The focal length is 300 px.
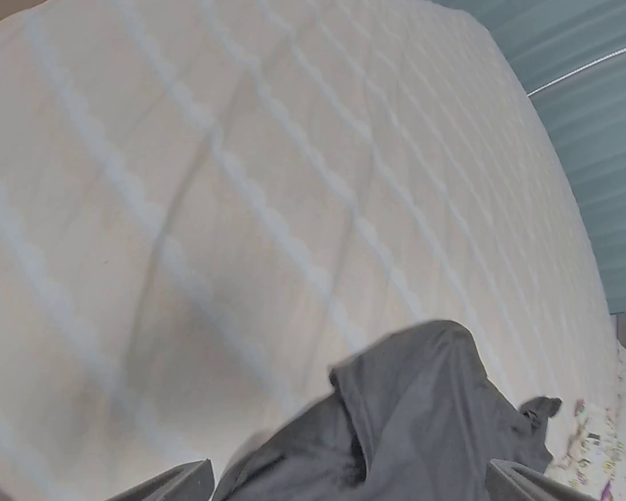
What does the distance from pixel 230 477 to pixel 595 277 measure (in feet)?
4.468

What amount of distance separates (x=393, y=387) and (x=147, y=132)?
277 millimetres

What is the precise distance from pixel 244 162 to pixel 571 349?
2.568ft

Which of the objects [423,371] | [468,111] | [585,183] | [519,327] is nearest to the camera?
[423,371]

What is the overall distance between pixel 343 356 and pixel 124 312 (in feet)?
0.524

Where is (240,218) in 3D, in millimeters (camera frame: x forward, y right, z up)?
(219, -53, 24)

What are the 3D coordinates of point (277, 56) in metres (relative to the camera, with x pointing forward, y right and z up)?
(0.288, -0.039, 0.199)

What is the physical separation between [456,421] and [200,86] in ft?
1.314

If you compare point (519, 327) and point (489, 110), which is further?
point (489, 110)

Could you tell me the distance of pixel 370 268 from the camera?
0.870ft

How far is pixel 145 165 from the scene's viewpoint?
195 millimetres

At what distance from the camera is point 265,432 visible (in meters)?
0.177

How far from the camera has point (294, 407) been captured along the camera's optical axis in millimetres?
192

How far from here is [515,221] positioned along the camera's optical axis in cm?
47.5

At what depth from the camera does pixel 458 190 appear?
38.5 cm

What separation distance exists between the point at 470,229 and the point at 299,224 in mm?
259

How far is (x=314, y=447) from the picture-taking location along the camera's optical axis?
0.587 ft

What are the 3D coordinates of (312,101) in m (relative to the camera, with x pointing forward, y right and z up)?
(0.292, -0.002, 0.149)

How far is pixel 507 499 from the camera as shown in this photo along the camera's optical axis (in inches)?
2.13

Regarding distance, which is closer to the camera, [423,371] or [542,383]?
[423,371]

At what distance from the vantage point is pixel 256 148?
0.243 meters

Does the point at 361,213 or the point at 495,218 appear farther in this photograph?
the point at 495,218

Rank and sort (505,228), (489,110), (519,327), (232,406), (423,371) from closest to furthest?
(232,406) → (423,371) → (519,327) → (505,228) → (489,110)
